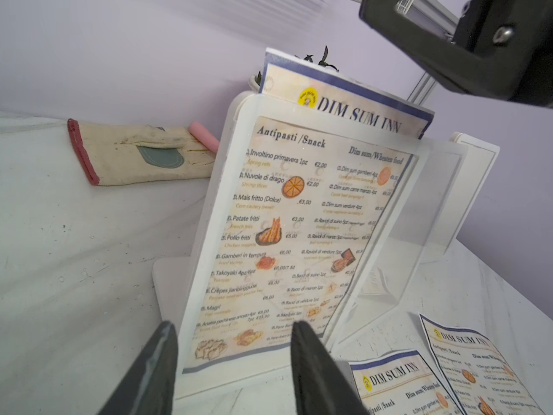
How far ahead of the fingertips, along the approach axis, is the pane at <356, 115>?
Still 10.3 centimeters.
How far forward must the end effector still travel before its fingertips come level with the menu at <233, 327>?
7.4 centimeters ahead.
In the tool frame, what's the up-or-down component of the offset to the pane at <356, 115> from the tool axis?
4.2 centimeters up relative to the gripper axis.
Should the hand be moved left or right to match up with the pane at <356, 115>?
Right.
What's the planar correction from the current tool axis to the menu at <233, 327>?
Move the gripper 0.3 centimeters left and 9.6 centimeters down.
